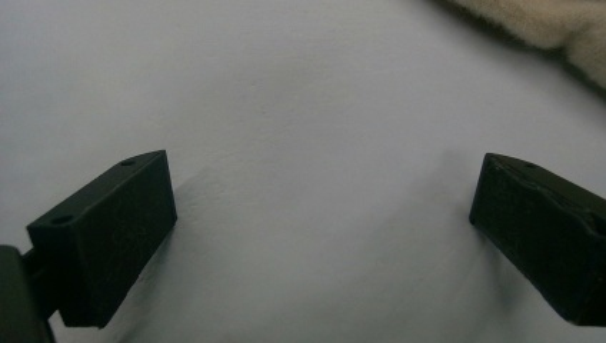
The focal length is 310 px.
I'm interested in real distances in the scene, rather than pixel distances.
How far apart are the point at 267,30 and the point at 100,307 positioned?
0.371 ft

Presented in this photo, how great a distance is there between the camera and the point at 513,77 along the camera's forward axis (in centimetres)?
12.3

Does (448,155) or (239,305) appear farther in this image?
(448,155)

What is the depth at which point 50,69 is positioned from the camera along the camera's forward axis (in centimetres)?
11.9

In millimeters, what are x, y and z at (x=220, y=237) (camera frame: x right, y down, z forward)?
(-25, 20, 95)

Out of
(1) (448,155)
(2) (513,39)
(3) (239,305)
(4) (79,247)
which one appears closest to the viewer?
(4) (79,247)

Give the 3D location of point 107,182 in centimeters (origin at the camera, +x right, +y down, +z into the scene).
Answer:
(-4.3, 0.2, 6.7)

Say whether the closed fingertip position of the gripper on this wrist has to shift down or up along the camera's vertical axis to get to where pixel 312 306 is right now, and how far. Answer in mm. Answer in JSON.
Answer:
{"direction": "down", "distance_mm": 43}

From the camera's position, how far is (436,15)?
13.6cm

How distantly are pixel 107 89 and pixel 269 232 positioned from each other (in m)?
0.083

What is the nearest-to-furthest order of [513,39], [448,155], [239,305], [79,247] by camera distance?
[79,247], [239,305], [448,155], [513,39]

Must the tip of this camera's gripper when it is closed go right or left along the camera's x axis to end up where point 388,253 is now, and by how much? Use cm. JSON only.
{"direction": "right", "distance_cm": 2.1}

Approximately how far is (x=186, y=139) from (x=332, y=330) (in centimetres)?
7.7

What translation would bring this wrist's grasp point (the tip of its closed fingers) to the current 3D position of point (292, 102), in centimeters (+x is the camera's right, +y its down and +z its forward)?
(-0.9, -2.1, 0.8)

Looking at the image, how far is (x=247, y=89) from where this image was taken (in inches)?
4.61

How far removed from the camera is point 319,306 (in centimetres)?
8.7

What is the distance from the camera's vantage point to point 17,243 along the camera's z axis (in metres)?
0.093

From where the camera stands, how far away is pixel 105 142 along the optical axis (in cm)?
10.7

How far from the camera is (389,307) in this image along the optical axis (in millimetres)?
88

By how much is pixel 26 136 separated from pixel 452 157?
149 mm

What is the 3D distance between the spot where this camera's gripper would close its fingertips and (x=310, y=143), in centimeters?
0.6

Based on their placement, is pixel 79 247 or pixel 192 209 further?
pixel 192 209

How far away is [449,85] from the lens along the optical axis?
12.1 centimetres

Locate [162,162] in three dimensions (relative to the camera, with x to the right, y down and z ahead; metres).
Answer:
(-0.036, -0.002, 0.080)

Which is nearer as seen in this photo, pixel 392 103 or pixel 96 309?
pixel 96 309

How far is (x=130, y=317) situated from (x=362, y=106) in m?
0.100
